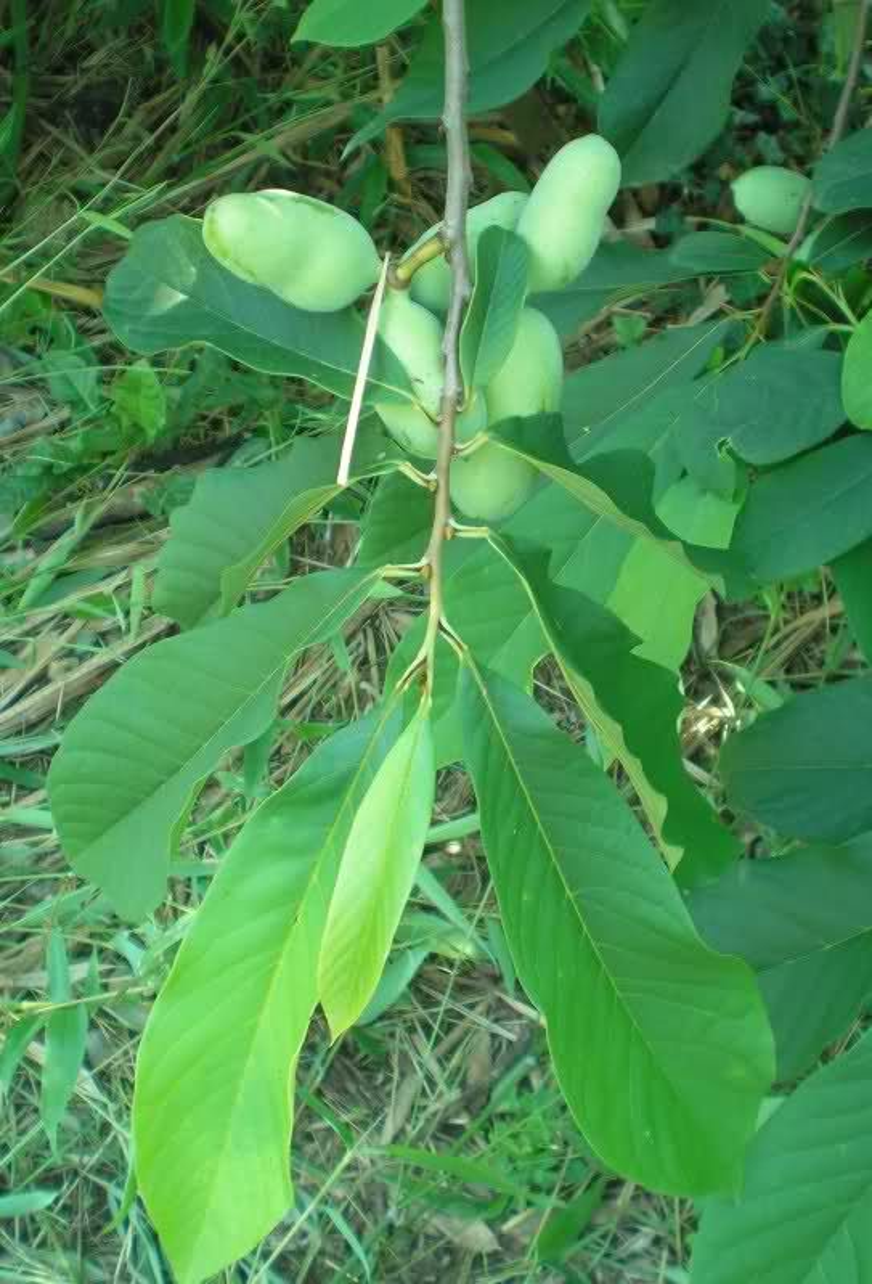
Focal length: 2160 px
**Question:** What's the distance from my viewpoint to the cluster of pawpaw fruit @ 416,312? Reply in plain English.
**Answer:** The camera is separated from the cluster of pawpaw fruit @ 416,312 by 41 inches.

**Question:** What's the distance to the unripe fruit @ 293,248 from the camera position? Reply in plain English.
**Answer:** Relative to the camera, the unripe fruit @ 293,248 sits at a depth of 39 inches.

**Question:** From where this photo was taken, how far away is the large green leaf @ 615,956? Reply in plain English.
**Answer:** The large green leaf @ 615,956 lies at roughly 38 inches from the camera.

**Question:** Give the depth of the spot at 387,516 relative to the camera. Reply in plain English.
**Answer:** The depth of the spot at 387,516 is 43 inches.

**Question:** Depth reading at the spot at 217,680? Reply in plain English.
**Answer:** The spot at 217,680 is at a depth of 40 inches.

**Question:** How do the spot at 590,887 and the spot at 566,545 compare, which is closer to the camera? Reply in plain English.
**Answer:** In the comparison between the spot at 590,887 and the spot at 566,545, the closer to the camera is the spot at 590,887.

